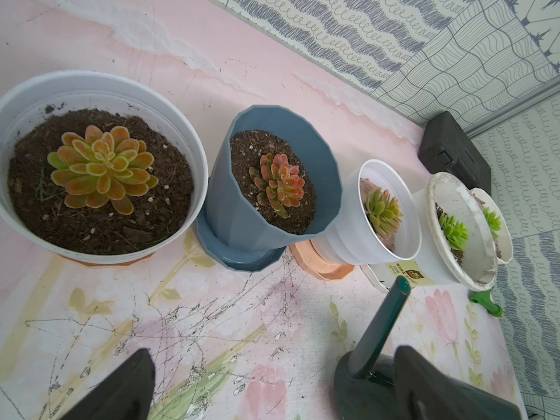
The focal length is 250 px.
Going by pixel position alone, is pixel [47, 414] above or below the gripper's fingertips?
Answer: Below
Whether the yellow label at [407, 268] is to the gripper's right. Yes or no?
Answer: Yes
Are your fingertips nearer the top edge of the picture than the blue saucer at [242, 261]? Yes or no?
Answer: No
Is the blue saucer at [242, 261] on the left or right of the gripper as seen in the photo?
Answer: Left
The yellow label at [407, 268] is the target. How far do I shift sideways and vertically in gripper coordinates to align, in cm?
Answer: Right 20.4 cm, then down 15.0 cm
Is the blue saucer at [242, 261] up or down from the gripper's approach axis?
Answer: Down
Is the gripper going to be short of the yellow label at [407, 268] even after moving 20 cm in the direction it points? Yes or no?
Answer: Yes
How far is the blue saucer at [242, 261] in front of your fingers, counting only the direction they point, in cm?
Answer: 20.3 cm
